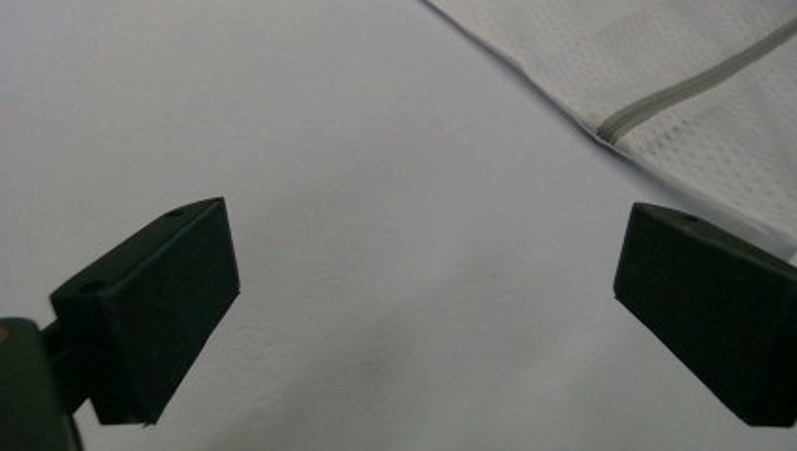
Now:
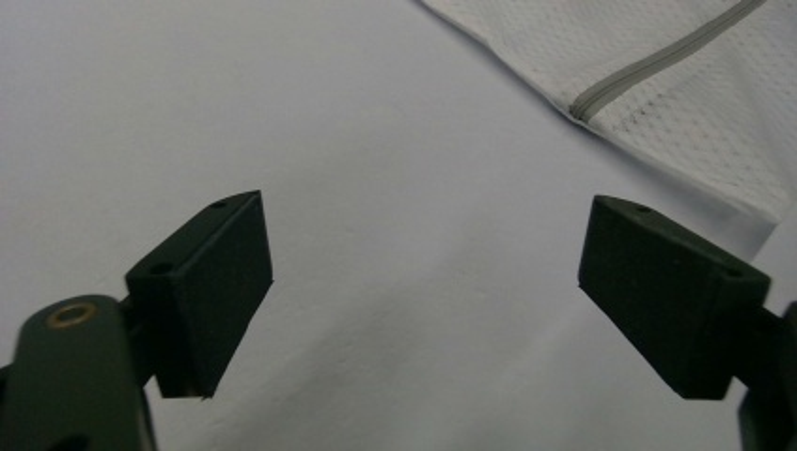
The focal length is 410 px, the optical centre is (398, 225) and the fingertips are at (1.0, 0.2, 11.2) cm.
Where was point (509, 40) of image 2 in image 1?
[541, 65]
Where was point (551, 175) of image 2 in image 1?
[578, 192]
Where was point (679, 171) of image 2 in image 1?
[703, 194]
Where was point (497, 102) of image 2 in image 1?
[527, 121]
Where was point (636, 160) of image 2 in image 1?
[660, 181]
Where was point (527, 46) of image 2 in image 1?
[557, 70]
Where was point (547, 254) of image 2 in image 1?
[573, 267]
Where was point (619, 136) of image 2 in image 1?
[645, 158]
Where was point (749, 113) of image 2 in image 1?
[771, 143]
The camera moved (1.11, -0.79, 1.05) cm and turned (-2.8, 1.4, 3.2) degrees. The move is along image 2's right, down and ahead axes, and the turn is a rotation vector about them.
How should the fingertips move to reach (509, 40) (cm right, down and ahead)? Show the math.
In image 1: (541, 65)
Lens distortion: small
Without the rotation = (541, 65) rotated by (2.8, -1.4, -3.2) degrees = (523, 35)
Disparity in x = 523 - 509 = 14 px
Pixels from centre = 523 - 398 = 125 px
Depth = (focal length × move right - pixels from centre × move ahead) / disparity = (410 × 1.11 - 125 × 1.05) / 14 = (455.1 - 131.25) / 14 = 323.85 / 14 = 23.1 cm
Right of the camera = (x - centre x) × depth / focal length = (509 - 398) × 23.1 / 410 = 6.3 cm
Down from the camera = (y - centre y) × depth / focal length = (40 - 225) × 23.1 / 410 = -10.4 cm
Offset = (right, down, depth) - fingertips = (6.3, -10.4, 23.1) - (1.0, 0.2, 11.2) = (5.3, -10.6, 11.9) cm
Between the fingers? no
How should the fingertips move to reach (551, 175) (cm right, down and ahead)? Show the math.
In image 1: (578, 192)
Lens distortion: small, but the shift is too small to rely on once the turn is undone
Depth by eye ≈ 18.3 cm
Right of the camera = (x - centre x) × depth / focal length = (551 - 398) × 18.3 / 410 = 6.8 cm
Down from the camera = (y - centre y) × depth / focal length = (175 - 225) × 18.3 / 410 = -2.2 cm
Offset = (right, down, depth) - fingertips = (6.8, -2.2, 18.3) - (1.0, 0.2, 11.2) = (5.8, -2.4, 7.1) cm
Between the fingers? no
